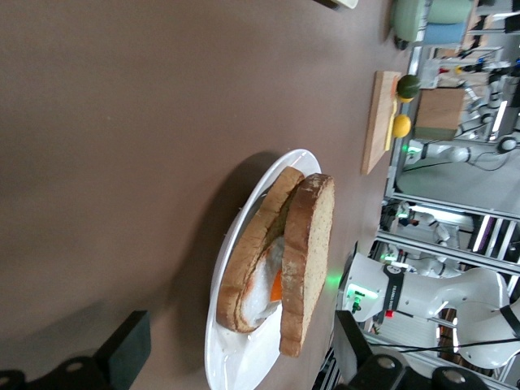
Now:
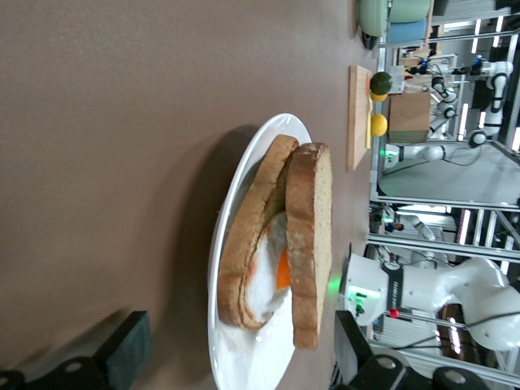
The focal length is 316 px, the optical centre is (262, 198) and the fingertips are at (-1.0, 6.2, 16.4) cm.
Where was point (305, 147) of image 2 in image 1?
[309, 182]
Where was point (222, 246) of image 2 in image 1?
[226, 262]
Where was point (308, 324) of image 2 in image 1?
[293, 336]
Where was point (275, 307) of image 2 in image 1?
[268, 314]
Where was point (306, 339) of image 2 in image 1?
[290, 348]
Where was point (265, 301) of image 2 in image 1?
[259, 310]
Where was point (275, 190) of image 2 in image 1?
[277, 218]
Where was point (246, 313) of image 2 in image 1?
[241, 320]
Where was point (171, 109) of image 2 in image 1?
[196, 148]
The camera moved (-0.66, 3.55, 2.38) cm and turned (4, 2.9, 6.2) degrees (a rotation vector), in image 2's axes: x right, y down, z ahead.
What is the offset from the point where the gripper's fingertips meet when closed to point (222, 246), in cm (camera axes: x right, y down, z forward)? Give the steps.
In image 1: (226, 262)
Lens distortion: small
Without the rotation = (226, 262) rotated by (-4, -2.9, -6.2) degrees = (217, 290)
Disparity in y = 290 - 246 = 44 px
Pixels from centre = 290 - 198 = 92 px
Depth = (focal length * move down - pixels from centre * move ahead) / disparity = (316 * 3.55 - 92 * 2.38) / 44 = (1121.8 - 218.96) / 44 = 902.84 / 44 = 20.5 cm
Right of the camera = (x - centre x) * depth / focal length = (222 - 262) * 20.5 / 316 = -2.6 cm
Down from the camera = (y - centre y) * depth / focal length = (246 - 198) * 20.5 / 316 = 3.1 cm
From the fingertips = (right, down, depth) - fingertips = (-2.6, 3.1, 20.5) - (-1.0, 6.2, 16.4) = (-1.6, -3.1, 4.1) cm
Between the fingers? no
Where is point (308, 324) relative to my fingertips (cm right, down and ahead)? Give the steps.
In image 1: (293, 336)
Lens distortion: small
Without the rotation = (293, 336) rotated by (-4, -2.9, -6.2) degrees = (294, 359)
Disparity in y = 359 - 324 = 35 px
Pixels from centre = 359 - 198 = 161 px
Depth = (focal length * move down - pixels from centre * move ahead) / disparity = (316 * 3.55 - 161 * 2.38) / 35 = (1121.8 - 383.18) / 35 = 738.62 / 35 = 21.1 cm
Right of the camera = (x - centre x) * depth / focal length = (308 - 262) * 21.1 / 316 = 3.1 cm
Down from the camera = (y - centre y) * depth / focal length = (324 - 198) * 21.1 / 316 = 8.4 cm
From the fingertips = (right, down, depth) - fingertips = (3.1, 8.4, 21.1) - (-1.0, 6.2, 16.4) = (4.1, 2.2, 4.7) cm
Between the fingers? no
